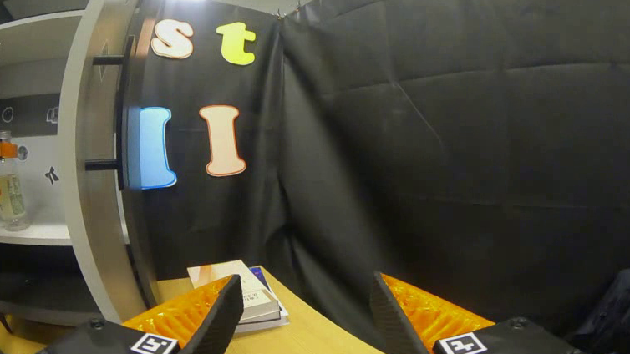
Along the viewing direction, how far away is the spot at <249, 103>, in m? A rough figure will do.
1.07 m
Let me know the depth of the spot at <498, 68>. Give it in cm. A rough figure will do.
49 cm
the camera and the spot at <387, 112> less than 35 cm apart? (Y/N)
N
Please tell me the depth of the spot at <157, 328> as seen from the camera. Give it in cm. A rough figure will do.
8 cm
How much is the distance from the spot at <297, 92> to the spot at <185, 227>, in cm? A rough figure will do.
75 cm
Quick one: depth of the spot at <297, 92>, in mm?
1058 mm
